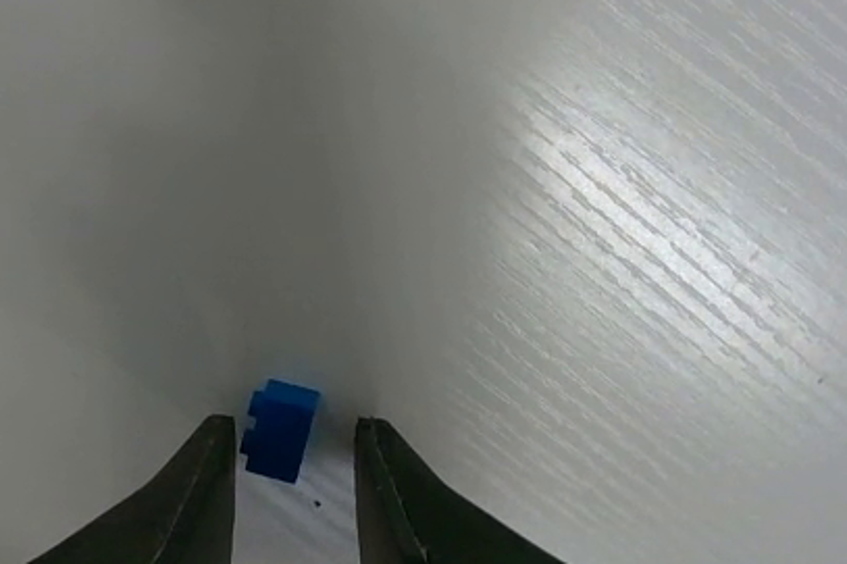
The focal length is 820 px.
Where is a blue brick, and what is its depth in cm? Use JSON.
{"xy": [284, 425], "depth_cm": 14.6}
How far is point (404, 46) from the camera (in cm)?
13.0
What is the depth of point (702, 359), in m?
0.140
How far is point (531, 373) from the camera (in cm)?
14.4
